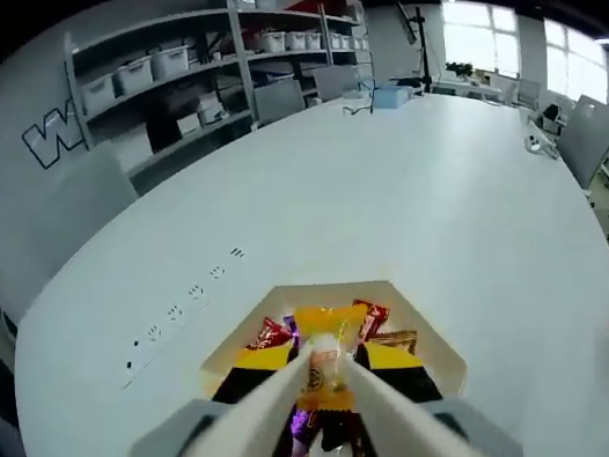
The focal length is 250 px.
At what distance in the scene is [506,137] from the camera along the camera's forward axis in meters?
0.553

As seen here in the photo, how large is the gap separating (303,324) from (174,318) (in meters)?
0.213

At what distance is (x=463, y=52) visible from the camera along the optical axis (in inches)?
122.15

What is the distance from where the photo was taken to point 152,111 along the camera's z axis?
5.516 feet

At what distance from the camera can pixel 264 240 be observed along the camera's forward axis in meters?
0.356

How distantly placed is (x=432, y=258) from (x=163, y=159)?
2249 mm

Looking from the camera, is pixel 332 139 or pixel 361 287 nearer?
pixel 361 287

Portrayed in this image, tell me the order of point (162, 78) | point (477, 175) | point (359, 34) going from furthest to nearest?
point (359, 34), point (162, 78), point (477, 175)

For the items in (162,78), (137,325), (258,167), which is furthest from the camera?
(162,78)

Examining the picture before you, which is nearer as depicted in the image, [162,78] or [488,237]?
[488,237]

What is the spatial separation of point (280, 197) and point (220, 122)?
1.835m

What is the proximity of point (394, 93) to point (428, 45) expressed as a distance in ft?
14.731

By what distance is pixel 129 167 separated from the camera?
59.64 inches

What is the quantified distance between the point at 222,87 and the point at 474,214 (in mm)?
2585

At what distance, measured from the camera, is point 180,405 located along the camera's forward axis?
0.172 m

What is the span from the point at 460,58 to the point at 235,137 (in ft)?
14.973

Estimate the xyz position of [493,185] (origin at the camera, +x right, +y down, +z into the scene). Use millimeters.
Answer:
(353, -86, 354)

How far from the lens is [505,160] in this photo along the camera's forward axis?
0.427m

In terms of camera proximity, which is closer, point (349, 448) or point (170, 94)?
point (349, 448)

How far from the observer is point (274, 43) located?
200.5cm

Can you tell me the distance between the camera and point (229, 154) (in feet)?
2.531

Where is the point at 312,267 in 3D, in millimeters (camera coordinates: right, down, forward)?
(9, 47, 293)

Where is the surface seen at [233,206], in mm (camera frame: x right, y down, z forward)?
(-139, -43, 462)
